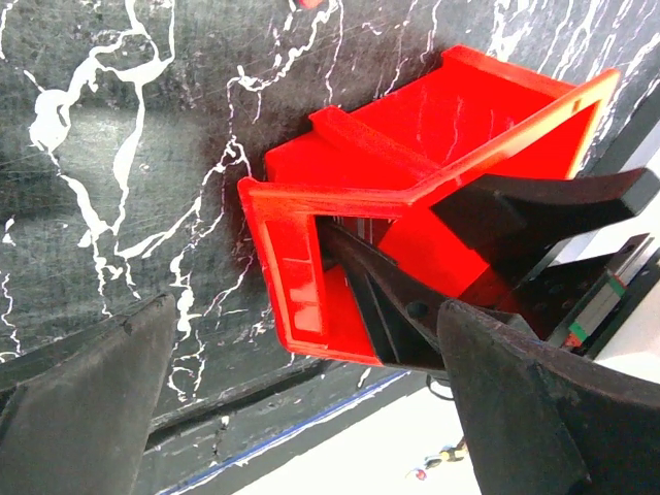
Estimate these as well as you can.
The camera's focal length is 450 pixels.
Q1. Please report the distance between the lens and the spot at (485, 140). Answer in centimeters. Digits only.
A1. 20.6

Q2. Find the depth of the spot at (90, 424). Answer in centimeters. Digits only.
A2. 9.2

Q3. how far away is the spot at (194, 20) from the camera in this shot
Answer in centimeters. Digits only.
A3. 15.3

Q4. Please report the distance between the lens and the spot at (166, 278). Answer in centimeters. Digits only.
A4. 20.9

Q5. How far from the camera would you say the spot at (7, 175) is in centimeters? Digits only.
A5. 14.2

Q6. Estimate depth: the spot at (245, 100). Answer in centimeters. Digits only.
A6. 18.5

